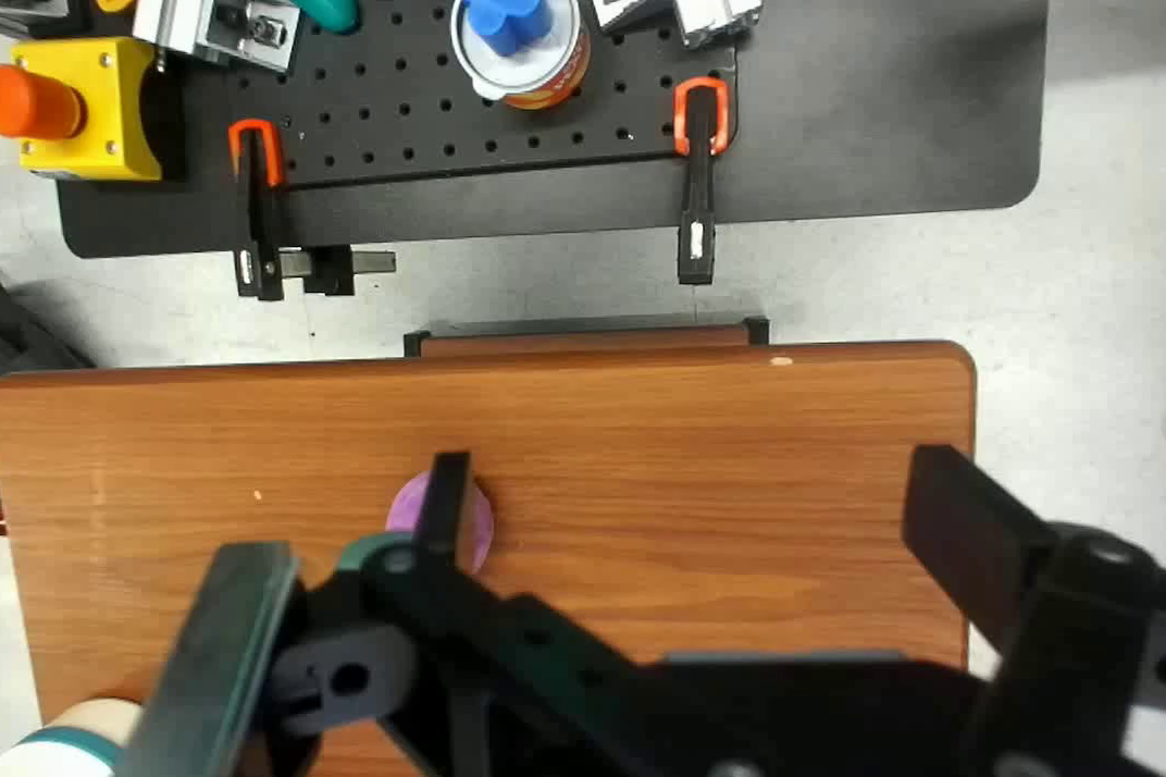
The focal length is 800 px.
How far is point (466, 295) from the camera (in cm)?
119.4
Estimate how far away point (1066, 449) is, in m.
1.08
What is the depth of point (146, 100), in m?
0.49
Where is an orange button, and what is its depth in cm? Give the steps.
Location: (25, 101)
Edge pixels: (25, 136), (33, 72)
Size in pixels = √((33 − 25)² + (136 − 72)²) = 64 px
Actual size ≈ 3.5 cm
Depth = focal length × actual size ÷ size in pixels = 800 × 3.5 ÷ 64 = 43.8 cm
